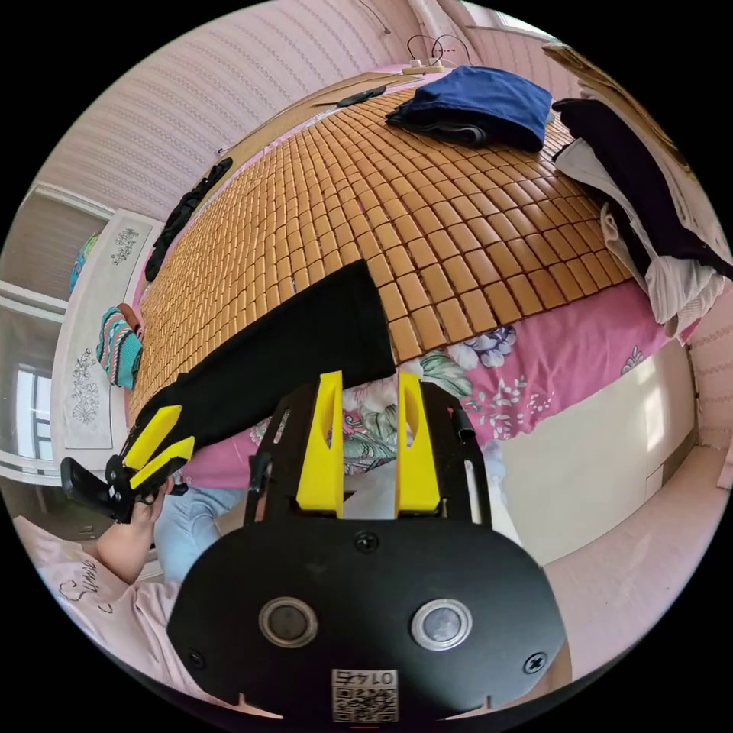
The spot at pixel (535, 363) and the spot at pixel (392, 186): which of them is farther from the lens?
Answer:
The spot at pixel (392, 186).
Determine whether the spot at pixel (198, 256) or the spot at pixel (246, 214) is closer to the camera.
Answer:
The spot at pixel (246, 214).
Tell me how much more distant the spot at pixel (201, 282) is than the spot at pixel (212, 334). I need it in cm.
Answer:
Approx. 6.5 centimeters.
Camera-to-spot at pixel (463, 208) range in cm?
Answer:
Approx. 16.2 centimeters.
